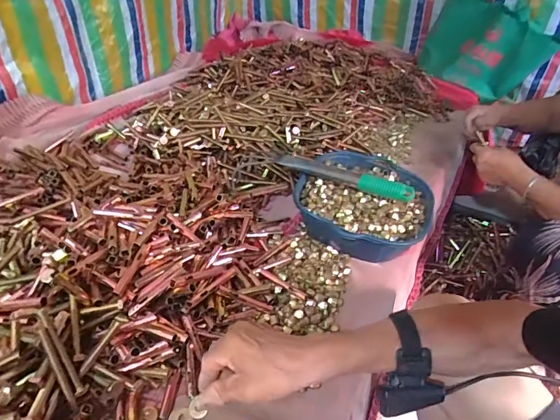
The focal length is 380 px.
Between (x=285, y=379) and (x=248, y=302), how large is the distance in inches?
6.21

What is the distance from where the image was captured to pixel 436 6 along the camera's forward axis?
1390 mm

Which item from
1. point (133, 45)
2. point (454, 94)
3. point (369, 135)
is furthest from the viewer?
point (454, 94)

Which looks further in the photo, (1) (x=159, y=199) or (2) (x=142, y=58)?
(2) (x=142, y=58)

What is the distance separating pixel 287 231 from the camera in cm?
69.2

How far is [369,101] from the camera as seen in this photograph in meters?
1.099

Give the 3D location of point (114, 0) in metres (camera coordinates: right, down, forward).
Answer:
(-0.449, -0.570, 1.049)

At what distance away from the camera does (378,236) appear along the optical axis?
0.613 meters

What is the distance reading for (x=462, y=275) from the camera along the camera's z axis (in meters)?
1.078

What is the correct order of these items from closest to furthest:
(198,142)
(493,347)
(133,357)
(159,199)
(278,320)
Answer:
(493,347), (133,357), (278,320), (159,199), (198,142)

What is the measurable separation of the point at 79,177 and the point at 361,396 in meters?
0.651

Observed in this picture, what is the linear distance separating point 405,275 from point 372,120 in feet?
1.851

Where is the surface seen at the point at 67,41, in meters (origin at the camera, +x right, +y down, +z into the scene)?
(-0.544, -0.432, 0.993)

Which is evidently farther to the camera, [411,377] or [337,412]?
[337,412]

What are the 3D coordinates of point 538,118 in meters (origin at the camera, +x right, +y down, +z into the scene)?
(0.680, -0.242, 1.002)

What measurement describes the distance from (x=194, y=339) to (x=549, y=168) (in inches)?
45.48

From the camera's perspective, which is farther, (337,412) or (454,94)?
(454,94)

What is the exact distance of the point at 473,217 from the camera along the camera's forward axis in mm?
1214

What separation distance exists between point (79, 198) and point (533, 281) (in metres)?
0.822

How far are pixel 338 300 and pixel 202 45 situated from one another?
1.219m

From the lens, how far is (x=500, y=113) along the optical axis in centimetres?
97.1

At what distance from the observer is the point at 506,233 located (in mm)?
1126

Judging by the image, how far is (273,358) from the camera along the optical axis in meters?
0.392
